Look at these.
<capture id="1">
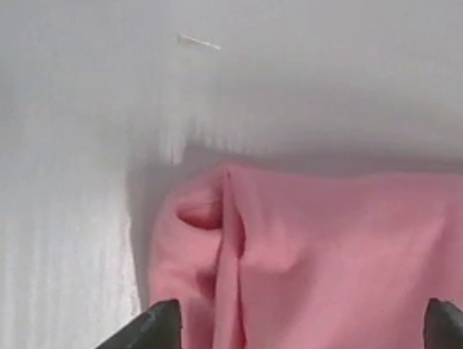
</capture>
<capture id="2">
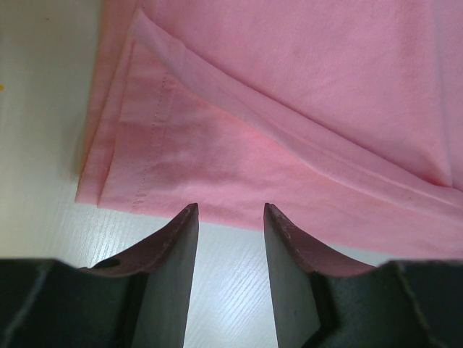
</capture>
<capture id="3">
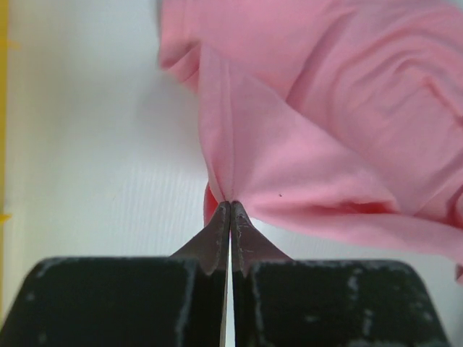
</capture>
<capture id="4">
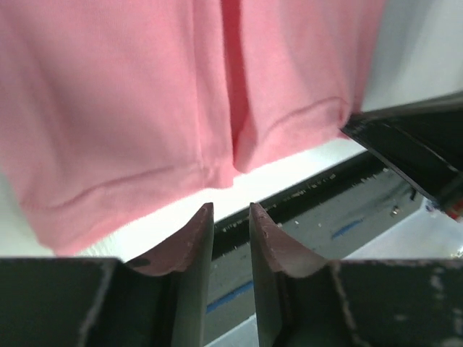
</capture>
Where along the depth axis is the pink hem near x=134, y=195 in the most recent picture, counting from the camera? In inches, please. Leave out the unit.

5.8

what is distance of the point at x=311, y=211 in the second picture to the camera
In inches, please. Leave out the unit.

8.0

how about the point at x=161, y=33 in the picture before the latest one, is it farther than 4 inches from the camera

Yes.

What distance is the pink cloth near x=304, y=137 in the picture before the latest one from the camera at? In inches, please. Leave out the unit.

8.6

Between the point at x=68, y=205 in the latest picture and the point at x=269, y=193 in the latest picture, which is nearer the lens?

point at x=68, y=205 in the latest picture

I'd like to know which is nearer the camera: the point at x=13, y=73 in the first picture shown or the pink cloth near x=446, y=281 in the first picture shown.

point at x=13, y=73 in the first picture shown

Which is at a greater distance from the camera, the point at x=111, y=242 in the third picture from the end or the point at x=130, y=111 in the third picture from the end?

point at x=111, y=242 in the third picture from the end

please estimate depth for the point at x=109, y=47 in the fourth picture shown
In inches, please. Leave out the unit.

4.3

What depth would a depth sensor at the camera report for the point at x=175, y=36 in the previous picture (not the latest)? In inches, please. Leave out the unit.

9.0

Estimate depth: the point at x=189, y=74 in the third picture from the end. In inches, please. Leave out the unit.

5.5

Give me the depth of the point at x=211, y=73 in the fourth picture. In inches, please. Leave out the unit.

5.3

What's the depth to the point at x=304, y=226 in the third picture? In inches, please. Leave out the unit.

9.4

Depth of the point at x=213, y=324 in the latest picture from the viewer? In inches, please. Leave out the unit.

10.4

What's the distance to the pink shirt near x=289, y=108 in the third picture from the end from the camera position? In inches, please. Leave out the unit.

6.4

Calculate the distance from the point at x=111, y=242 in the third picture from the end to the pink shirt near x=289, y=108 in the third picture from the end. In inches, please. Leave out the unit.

5.4

